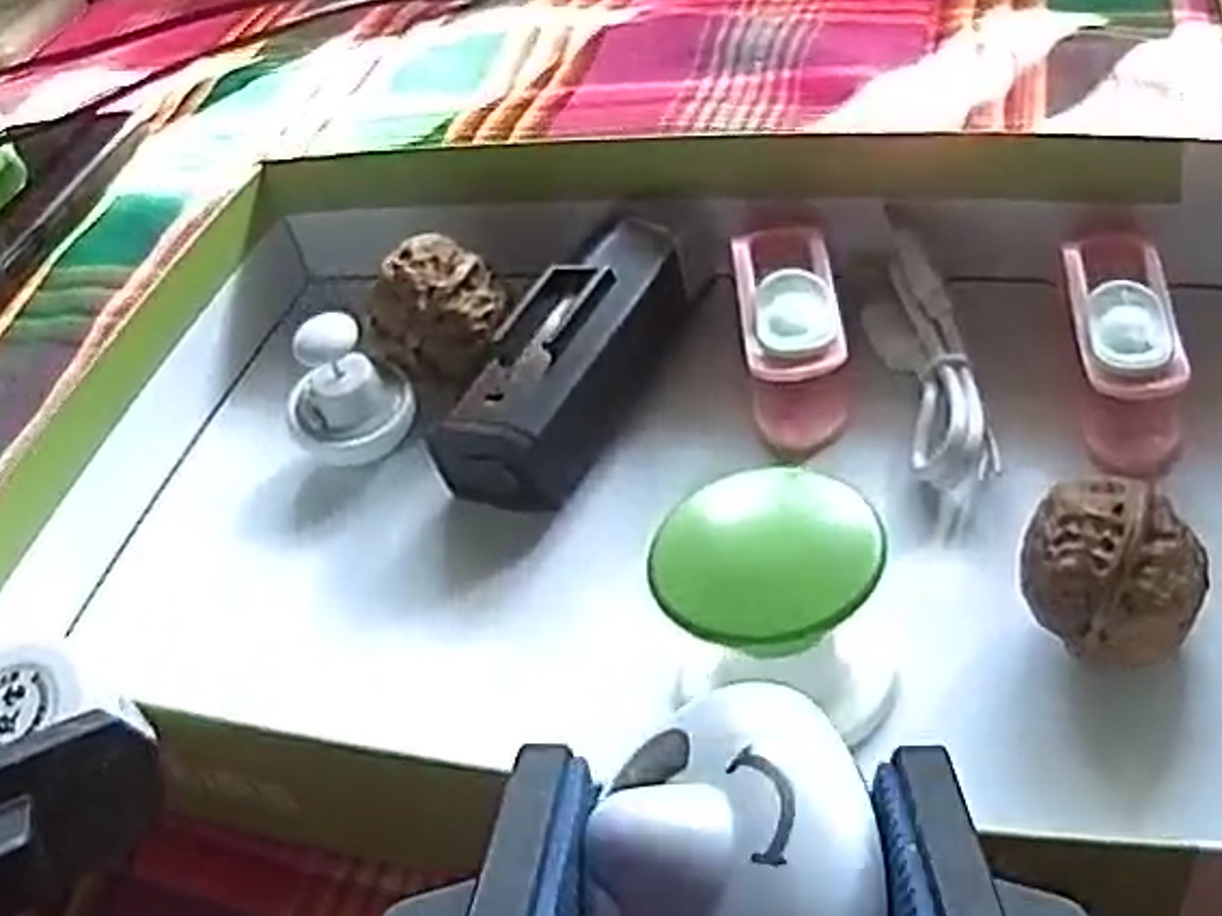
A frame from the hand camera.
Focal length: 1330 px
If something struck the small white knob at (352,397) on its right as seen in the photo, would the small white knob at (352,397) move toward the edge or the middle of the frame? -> The edge
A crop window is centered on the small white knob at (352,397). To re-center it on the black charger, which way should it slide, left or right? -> Right
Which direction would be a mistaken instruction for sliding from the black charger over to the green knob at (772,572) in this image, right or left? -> Left
